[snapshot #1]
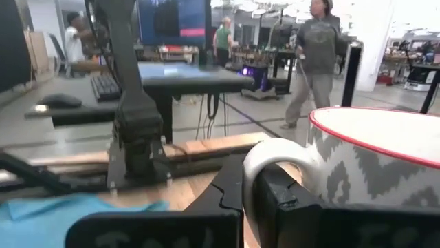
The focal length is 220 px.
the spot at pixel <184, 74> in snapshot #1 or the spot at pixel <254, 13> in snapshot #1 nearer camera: the spot at pixel <184, 74> in snapshot #1
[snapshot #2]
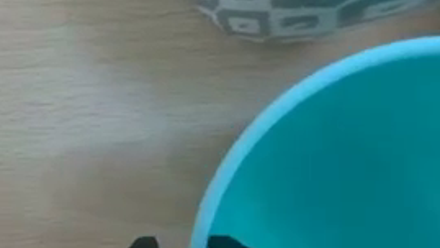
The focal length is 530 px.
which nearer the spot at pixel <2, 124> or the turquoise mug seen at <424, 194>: the turquoise mug seen at <424, 194>
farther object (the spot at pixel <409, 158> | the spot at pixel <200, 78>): the spot at pixel <200, 78>
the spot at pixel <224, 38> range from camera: 7.5 inches
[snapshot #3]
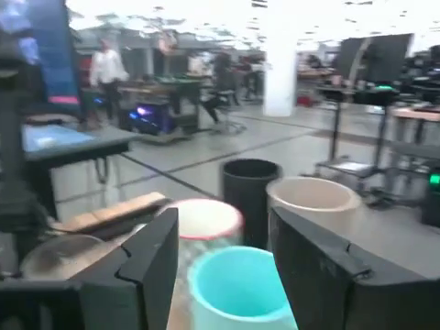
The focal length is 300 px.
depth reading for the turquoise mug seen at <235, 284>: 10.6 inches
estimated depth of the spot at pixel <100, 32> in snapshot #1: 17.8 inches
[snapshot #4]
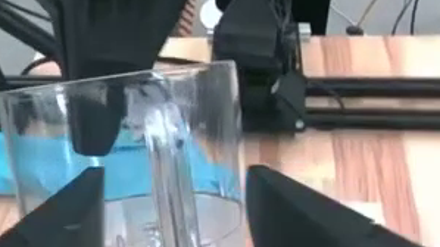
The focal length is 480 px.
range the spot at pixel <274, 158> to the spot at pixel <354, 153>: 3.7 inches
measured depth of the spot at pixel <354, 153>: 24.2 inches
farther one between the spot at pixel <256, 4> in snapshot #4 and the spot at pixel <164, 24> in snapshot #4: the spot at pixel <256, 4> in snapshot #4
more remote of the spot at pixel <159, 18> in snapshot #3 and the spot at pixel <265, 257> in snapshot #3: the spot at pixel <159, 18> in snapshot #3
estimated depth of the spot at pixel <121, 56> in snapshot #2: 6.9 inches
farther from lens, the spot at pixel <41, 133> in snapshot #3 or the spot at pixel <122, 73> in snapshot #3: the spot at pixel <122, 73> in snapshot #3
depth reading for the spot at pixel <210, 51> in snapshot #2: 7.4 inches
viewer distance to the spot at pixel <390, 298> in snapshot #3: 2.0 inches
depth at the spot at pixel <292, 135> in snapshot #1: 119.1 inches
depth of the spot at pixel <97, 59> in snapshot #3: 180.7 inches
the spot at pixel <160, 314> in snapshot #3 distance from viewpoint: 3.0 inches
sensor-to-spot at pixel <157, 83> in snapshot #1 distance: 30.5 inches
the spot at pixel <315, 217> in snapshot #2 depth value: 5.6 inches
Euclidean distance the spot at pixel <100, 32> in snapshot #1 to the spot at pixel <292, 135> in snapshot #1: 112.6 inches
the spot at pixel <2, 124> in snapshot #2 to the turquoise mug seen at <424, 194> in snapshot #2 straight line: 4.7 inches
